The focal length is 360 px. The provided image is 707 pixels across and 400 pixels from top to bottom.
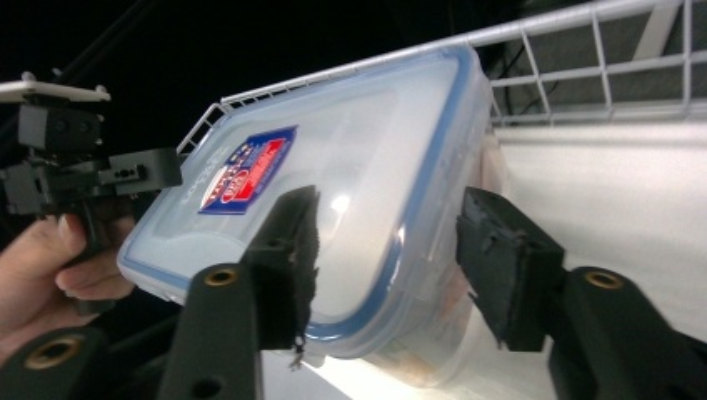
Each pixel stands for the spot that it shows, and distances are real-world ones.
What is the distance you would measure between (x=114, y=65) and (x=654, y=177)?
1.082 m

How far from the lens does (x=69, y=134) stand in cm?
27.1

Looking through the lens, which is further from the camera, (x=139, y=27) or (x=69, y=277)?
(x=139, y=27)

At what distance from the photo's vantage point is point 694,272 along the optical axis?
26.4 centimetres

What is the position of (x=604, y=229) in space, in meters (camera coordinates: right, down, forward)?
(0.223, 0.026, 0.319)

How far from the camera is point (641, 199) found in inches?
12.53

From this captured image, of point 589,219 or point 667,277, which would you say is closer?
point 667,277

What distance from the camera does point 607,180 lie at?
345mm

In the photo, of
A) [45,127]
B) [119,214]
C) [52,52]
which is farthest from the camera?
[52,52]

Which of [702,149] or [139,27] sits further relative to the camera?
[139,27]

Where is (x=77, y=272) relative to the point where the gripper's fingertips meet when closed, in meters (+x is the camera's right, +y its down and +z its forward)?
(-0.226, 0.051, 0.172)

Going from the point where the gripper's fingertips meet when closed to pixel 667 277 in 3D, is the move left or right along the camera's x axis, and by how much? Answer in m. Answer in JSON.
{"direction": "right", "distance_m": 0.227}

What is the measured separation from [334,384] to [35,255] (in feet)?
0.944

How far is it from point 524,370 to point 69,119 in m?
0.397

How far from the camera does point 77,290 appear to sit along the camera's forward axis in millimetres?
288

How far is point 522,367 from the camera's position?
0.280m

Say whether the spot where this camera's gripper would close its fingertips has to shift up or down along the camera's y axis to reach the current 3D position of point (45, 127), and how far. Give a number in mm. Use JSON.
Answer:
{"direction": "up", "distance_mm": 58}

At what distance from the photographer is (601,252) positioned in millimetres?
306

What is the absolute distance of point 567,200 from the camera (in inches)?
14.00

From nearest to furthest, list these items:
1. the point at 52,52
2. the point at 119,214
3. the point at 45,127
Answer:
the point at 45,127 < the point at 119,214 < the point at 52,52

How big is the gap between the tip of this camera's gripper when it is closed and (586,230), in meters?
0.295

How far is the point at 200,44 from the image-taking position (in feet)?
3.356

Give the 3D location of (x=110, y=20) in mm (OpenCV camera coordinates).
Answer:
(-621, -460, 923)

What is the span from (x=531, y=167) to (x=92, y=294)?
44.3cm

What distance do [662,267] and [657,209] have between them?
57 mm

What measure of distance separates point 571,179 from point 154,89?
38.69 inches

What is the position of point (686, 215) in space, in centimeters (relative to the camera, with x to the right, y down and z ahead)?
(27.0, 1.3, 29.1)
